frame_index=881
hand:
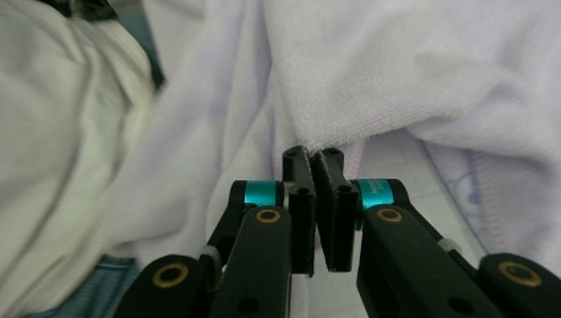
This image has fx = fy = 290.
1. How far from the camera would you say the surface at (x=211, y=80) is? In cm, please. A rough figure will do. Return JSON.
{"value_cm": 19}
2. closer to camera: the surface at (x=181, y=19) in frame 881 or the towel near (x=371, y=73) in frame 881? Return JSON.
{"value": "towel near (x=371, y=73) in frame 881"}
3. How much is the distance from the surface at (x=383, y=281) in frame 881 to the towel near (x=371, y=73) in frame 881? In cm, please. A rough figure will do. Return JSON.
{"value_cm": 11}
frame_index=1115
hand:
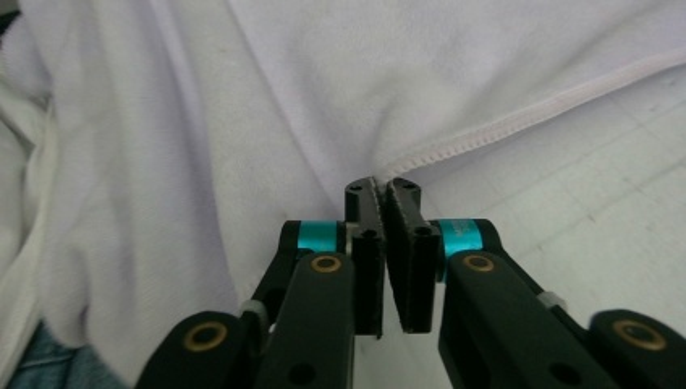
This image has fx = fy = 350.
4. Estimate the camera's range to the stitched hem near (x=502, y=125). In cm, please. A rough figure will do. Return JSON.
{"value_cm": 13}
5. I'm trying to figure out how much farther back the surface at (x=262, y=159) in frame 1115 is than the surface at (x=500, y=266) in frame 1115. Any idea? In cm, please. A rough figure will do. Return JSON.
{"value_cm": 8}
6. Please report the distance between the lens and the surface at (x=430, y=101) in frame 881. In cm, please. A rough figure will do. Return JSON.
{"value_cm": 13}
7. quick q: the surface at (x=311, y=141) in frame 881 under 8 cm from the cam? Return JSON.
{"value": false}
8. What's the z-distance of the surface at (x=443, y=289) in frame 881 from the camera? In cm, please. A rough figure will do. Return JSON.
{"value_cm": 5}
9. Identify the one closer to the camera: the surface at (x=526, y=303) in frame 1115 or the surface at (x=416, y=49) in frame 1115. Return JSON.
{"value": "surface at (x=526, y=303) in frame 1115"}
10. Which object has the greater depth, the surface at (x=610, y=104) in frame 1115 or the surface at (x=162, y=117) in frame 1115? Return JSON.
{"value": "surface at (x=162, y=117) in frame 1115"}
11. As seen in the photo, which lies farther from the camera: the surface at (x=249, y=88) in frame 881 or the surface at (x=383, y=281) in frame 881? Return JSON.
{"value": "surface at (x=249, y=88) in frame 881"}
